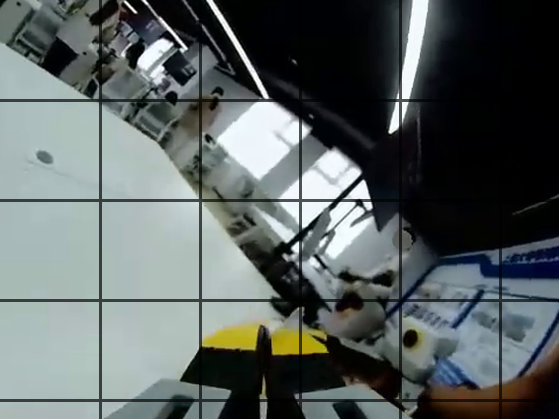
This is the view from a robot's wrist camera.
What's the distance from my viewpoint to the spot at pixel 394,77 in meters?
Around 2.40 m.

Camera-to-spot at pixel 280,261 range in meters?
Around 0.94 m.

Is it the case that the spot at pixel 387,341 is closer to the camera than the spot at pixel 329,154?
Yes.

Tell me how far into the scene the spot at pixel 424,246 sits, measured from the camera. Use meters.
Around 4.18 m.

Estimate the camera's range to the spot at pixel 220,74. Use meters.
Around 5.44 m.

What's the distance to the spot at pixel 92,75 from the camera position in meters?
Around 1.73 m.

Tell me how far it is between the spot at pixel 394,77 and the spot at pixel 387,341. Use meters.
Around 3.03 m.

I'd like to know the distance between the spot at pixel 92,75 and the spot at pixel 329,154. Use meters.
Around 4.17 m.

